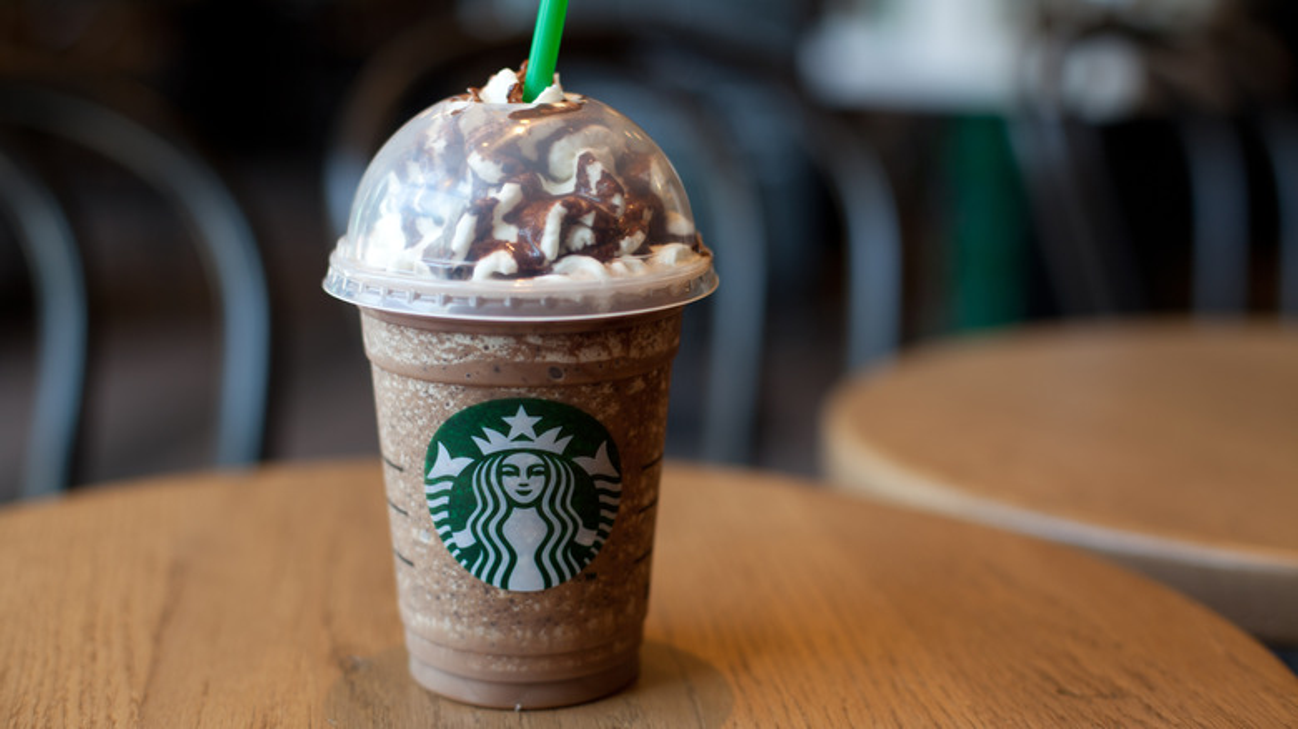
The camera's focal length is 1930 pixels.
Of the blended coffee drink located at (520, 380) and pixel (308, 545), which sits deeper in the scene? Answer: pixel (308, 545)
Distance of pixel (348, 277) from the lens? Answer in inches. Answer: 19.3 inches
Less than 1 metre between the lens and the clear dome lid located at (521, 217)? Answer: yep
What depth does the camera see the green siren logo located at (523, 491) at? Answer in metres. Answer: 0.492 metres
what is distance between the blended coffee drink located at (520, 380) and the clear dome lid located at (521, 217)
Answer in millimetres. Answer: 41 millimetres
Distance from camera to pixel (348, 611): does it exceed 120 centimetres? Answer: nope
